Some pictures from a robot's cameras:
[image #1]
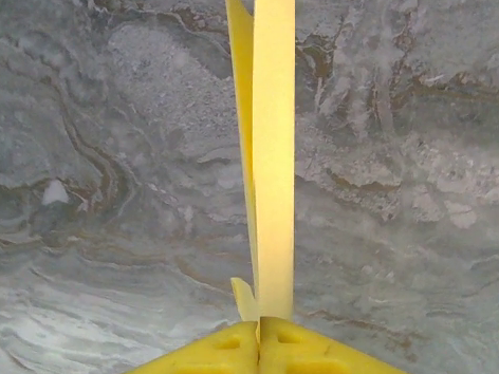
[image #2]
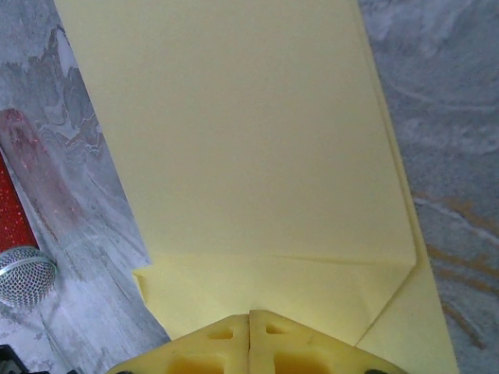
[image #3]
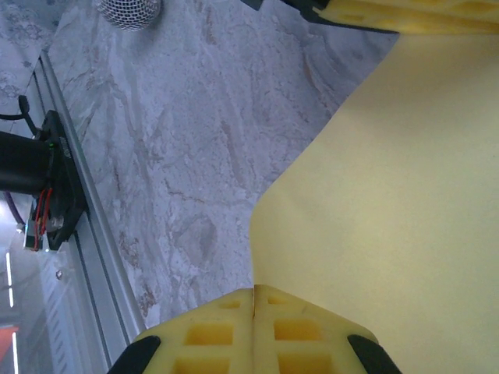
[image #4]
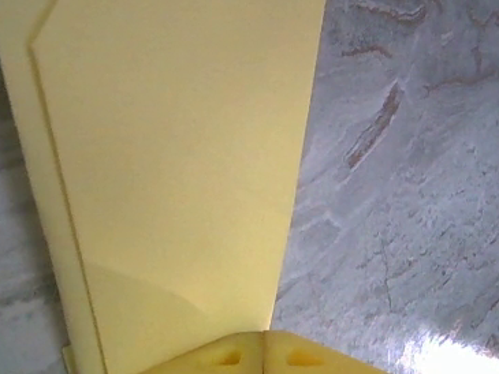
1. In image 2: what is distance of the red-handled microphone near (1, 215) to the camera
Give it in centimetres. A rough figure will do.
about 34 cm
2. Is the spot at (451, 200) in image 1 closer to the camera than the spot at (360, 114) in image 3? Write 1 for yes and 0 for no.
0
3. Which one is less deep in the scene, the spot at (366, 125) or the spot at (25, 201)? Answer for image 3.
the spot at (366, 125)
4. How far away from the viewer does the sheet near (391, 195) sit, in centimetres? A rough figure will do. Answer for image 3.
about 11 cm
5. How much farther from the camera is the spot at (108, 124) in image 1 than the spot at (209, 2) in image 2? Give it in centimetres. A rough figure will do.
21 cm
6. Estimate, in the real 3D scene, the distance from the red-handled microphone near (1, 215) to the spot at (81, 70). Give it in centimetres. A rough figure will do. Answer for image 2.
about 27 cm
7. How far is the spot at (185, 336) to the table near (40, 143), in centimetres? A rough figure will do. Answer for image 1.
about 18 cm
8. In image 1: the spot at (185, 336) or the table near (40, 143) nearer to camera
the spot at (185, 336)
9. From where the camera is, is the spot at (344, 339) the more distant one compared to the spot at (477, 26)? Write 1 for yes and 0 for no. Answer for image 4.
0
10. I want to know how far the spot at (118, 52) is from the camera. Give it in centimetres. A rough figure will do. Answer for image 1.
about 30 cm
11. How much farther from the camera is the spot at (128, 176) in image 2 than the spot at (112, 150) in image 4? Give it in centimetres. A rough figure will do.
6 cm
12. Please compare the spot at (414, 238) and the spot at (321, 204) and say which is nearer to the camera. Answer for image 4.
the spot at (321, 204)
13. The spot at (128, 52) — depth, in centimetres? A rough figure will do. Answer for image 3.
about 29 cm
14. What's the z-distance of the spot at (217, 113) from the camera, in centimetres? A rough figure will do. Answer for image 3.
about 19 cm
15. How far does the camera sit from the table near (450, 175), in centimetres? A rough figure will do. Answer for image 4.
about 15 cm
